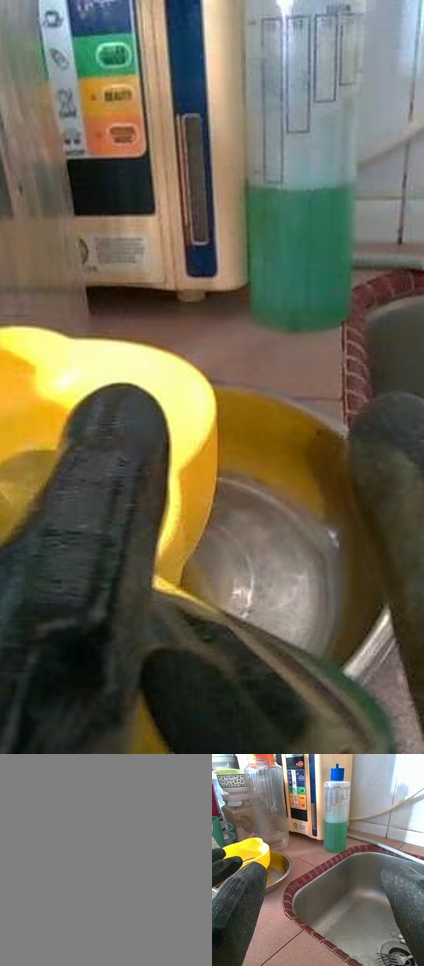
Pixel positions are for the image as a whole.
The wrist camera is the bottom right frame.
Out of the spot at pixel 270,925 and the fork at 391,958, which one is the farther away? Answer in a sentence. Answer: Of the spot at pixel 270,925 and the fork at 391,958, the more remote from the camera is the fork at 391,958.
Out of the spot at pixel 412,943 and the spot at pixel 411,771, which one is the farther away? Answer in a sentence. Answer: Of the spot at pixel 412,943 and the spot at pixel 411,771, the more remote from the camera is the spot at pixel 411,771.
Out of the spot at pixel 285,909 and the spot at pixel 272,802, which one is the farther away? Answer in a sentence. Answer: Of the spot at pixel 285,909 and the spot at pixel 272,802, the more remote from the camera is the spot at pixel 272,802.
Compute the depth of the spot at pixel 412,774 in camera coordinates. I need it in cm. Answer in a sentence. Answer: Measured from the camera, the spot at pixel 412,774 is 44.8 centimeters away.
